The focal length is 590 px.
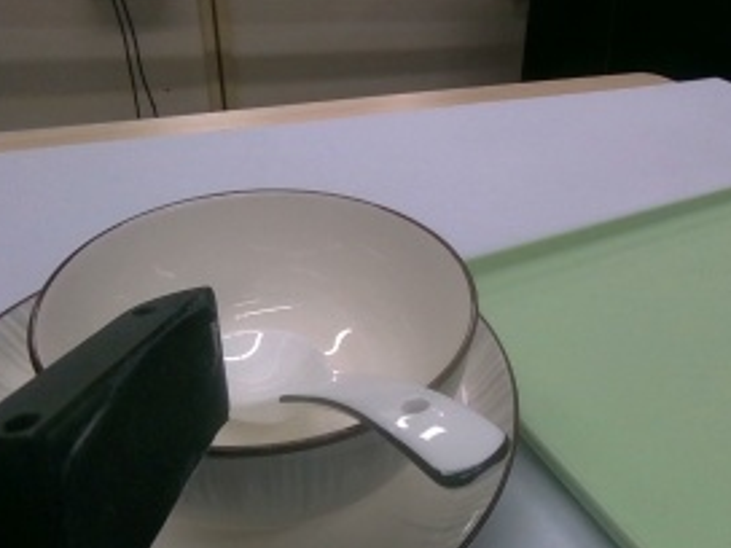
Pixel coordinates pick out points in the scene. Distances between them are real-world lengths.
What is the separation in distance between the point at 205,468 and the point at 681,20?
1548 millimetres

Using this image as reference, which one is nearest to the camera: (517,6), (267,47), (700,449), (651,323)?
(700,449)

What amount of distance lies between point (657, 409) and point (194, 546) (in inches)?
6.84

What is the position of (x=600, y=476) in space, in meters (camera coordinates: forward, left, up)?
(0.196, -0.083, -0.072)

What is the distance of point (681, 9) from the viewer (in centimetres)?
128.7

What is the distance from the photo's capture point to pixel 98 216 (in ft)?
1.124

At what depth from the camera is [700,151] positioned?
1.502ft

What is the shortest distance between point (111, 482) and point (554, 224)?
0.318 m

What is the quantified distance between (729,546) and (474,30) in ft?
5.727

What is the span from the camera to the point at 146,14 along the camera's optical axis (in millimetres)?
1332

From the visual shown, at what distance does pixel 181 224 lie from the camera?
20.2cm

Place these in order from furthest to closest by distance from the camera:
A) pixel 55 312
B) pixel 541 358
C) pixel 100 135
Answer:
1. pixel 100 135
2. pixel 541 358
3. pixel 55 312

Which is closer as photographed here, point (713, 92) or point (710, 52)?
point (713, 92)

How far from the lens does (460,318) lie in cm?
16.7

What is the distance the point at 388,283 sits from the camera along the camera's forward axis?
203 millimetres

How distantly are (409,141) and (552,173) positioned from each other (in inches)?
4.38

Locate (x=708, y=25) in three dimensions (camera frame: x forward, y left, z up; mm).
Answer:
(1237, -786, 574)

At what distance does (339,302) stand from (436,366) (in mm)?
54

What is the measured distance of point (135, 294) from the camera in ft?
0.622

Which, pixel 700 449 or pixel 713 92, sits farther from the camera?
pixel 713 92

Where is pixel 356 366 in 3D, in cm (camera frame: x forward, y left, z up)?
(20.5, 0.3, -3.2)

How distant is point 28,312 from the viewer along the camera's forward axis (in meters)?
0.226
